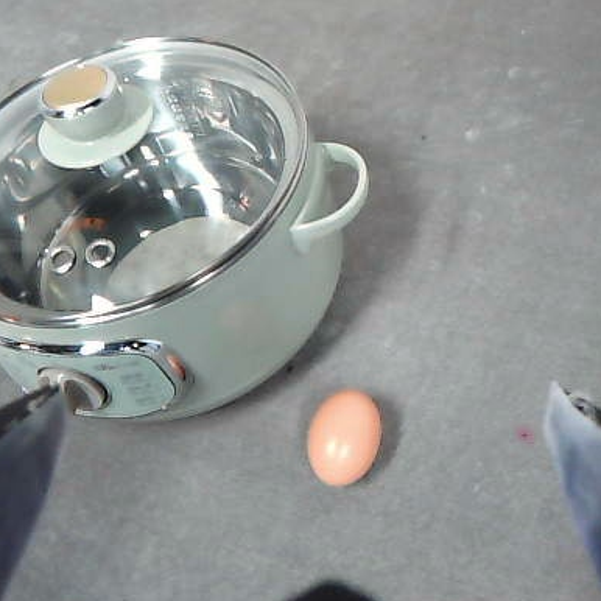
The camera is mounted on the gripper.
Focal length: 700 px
For the lid to line up with the gripper, a person would need to move it in this view to the right.
Compared with the lid, the pot handle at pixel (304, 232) sits to the right in the photo.
If the lid were picked up and set down at the egg, it would have traveled across the image to the right.
The vertical direction in the picture that takes the lid to the egg is down.
